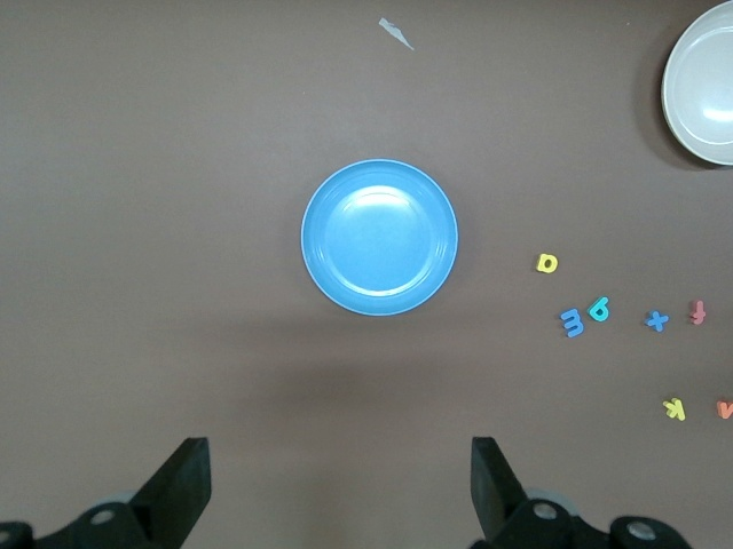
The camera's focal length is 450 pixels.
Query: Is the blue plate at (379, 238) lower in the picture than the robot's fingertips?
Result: No.
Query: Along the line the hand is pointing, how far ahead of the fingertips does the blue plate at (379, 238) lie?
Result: 42.1 cm or so.
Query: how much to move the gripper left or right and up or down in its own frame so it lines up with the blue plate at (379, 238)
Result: Shift 2.2 cm to the right and 7.9 cm up.
